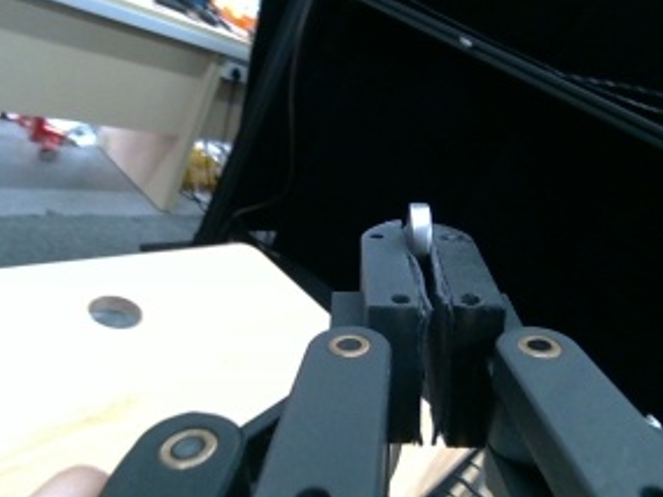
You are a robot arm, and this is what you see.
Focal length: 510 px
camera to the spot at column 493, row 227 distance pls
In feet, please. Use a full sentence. The estimated depth of the spot at column 493, row 227 from the camera is 4.1 ft.
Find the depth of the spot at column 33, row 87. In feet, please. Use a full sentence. Looking through the camera, the spot at column 33, row 87 is about 5.0 ft away.
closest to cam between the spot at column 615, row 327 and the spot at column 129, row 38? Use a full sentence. Comparing the spot at column 615, row 327 with the spot at column 129, row 38, the nearer to the camera is the spot at column 615, row 327.
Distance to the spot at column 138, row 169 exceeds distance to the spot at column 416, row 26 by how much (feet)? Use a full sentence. Behind the spot at column 416, row 26, at a greater camera distance, sits the spot at column 138, row 169, by 3.0 ft.
